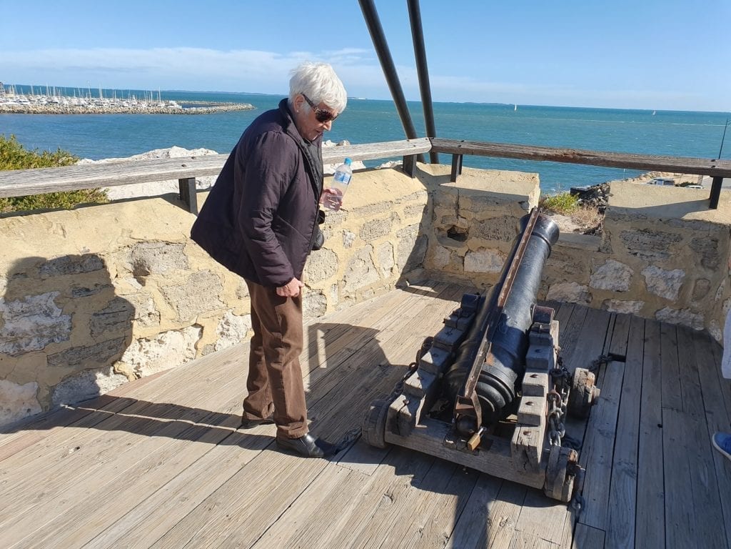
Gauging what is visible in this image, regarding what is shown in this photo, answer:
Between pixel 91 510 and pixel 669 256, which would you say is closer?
pixel 91 510

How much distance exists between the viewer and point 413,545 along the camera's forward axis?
2.09 meters

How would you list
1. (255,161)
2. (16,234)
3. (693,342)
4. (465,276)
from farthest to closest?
(465,276)
(693,342)
(16,234)
(255,161)

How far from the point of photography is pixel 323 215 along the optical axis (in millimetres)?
2631

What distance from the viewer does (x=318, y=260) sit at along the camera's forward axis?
13.4 ft

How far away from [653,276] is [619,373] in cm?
122

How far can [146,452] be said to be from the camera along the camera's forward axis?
2578 mm

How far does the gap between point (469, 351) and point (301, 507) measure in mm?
1065

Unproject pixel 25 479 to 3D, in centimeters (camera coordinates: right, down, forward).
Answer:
(-151, 91, 237)

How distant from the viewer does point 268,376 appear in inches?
98.5

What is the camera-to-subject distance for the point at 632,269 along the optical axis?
4.44 metres

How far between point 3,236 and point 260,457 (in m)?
1.64

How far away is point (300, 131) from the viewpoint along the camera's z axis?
7.41 ft

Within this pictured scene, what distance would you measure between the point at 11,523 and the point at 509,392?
2.16m

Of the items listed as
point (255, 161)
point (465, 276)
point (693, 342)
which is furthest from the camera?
point (465, 276)

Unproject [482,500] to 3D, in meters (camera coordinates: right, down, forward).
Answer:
(0.51, 0.99, 2.36)

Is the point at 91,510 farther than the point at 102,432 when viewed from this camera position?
No

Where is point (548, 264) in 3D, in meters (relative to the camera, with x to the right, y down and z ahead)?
(1.63, -0.09, 4.77)

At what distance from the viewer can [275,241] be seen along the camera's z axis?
2.20m

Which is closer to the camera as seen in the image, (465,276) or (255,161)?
(255,161)

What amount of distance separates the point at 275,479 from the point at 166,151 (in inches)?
400

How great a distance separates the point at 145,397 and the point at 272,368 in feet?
3.44

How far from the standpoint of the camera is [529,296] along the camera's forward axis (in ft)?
9.89
